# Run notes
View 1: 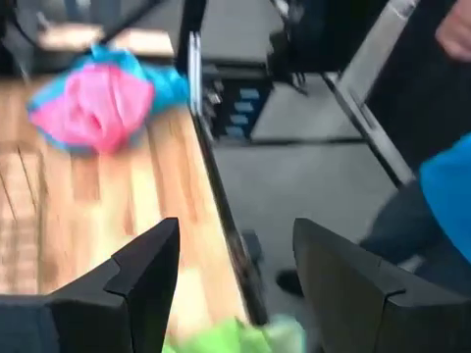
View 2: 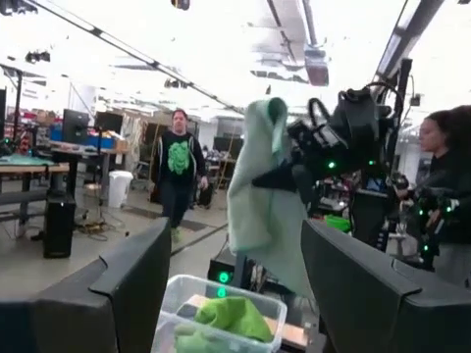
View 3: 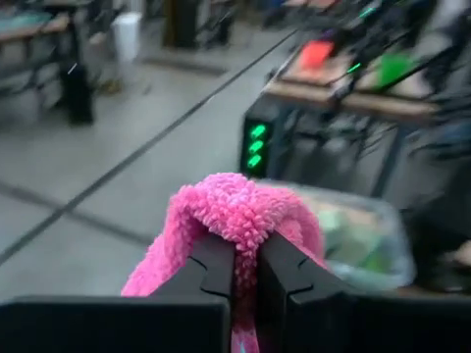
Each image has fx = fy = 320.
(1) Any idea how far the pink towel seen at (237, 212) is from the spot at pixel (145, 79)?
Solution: As the crow flies, the pink towel seen at (237, 212) to the spot at pixel (145, 79) is 473 centimetres.
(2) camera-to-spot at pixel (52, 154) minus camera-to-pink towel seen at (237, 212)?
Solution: The range offset of the spot at pixel (52, 154) beyond the pink towel seen at (237, 212) is 256 centimetres.
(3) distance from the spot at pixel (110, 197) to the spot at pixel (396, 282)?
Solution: The real-world distance between the spot at pixel (110, 197) and the spot at pixel (396, 282) is approximately 208 centimetres.
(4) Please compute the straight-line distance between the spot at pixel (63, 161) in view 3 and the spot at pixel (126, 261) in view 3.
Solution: Going straight from the spot at pixel (63, 161) in view 3 to the spot at pixel (126, 261) in view 3 covers 133 centimetres.
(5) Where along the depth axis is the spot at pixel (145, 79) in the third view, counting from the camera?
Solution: Seen from the camera, the spot at pixel (145, 79) in the third view lies at a depth of 442 centimetres.
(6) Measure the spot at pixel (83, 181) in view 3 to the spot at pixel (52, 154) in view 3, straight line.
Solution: The segment joining the spot at pixel (83, 181) in view 3 and the spot at pixel (52, 154) in view 3 has a length of 58 centimetres.
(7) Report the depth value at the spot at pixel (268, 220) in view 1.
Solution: The estimated depth of the spot at pixel (268, 220) in view 1 from the camera is 168 centimetres.
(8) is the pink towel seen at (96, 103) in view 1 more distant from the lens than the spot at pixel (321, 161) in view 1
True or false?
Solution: false
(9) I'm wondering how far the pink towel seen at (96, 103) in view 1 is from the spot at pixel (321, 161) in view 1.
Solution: Between the spot at pixel (321, 161) in view 1 and the pink towel seen at (96, 103) in view 1, the distance is 175 centimetres.
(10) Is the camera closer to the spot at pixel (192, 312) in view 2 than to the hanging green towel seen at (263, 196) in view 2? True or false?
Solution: false
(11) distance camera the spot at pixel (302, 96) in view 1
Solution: The depth of the spot at pixel (302, 96) in view 1 is 248 centimetres.
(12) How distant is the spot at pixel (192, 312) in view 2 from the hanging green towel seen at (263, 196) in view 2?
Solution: Measured point to point, the hanging green towel seen at (263, 196) in view 2 and the spot at pixel (192, 312) in view 2 are 30 centimetres apart.
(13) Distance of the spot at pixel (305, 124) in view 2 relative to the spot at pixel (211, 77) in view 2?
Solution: The vector from the spot at pixel (211, 77) in view 2 to the spot at pixel (305, 124) in view 2 has a length of 584 centimetres.
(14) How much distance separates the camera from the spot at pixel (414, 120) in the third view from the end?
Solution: The spot at pixel (414, 120) in the third view from the end lies at roughly 200 centimetres from the camera.
